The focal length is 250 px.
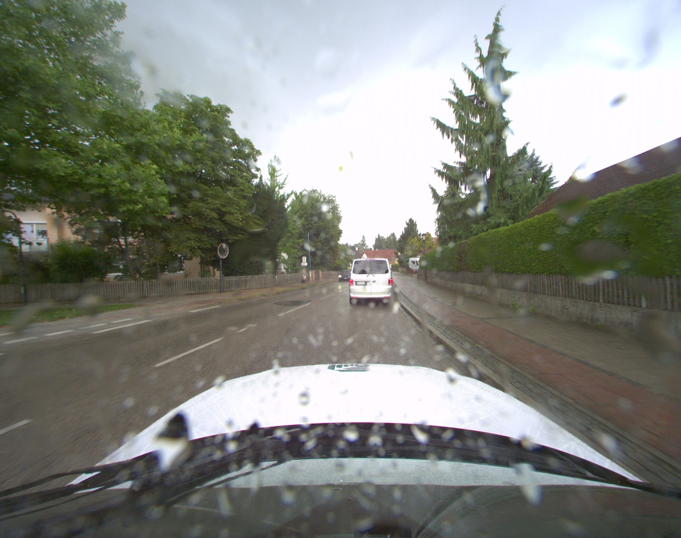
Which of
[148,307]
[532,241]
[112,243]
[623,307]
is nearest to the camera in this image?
[623,307]

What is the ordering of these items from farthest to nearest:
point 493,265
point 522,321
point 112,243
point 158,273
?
point 158,273, point 112,243, point 493,265, point 522,321

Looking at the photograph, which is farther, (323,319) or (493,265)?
(493,265)

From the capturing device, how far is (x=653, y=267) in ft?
13.9

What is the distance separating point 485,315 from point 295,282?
69.5ft

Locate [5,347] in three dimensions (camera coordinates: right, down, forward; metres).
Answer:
(-7.22, 1.69, 5.43)

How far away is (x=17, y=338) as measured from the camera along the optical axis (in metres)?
6.03

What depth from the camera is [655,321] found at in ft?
13.8

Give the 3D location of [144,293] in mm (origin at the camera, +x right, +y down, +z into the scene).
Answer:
(-10955, 1381, 13932)

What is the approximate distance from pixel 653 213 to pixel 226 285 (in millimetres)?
17831

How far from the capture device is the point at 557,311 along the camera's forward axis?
6.21 meters

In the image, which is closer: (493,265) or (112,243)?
(493,265)

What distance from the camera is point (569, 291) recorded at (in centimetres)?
596

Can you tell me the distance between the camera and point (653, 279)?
427 centimetres

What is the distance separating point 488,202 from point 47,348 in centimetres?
1551

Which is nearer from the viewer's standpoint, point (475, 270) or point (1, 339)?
point (1, 339)

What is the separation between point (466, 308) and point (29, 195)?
2072 centimetres

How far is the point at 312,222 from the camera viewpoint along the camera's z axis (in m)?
36.8

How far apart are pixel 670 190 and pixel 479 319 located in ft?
12.6

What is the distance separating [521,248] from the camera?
7.53 metres

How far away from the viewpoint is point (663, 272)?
4099mm

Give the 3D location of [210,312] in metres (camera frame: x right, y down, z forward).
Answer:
(-4.88, 1.62, 9.22)

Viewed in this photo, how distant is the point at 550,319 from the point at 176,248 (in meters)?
15.1
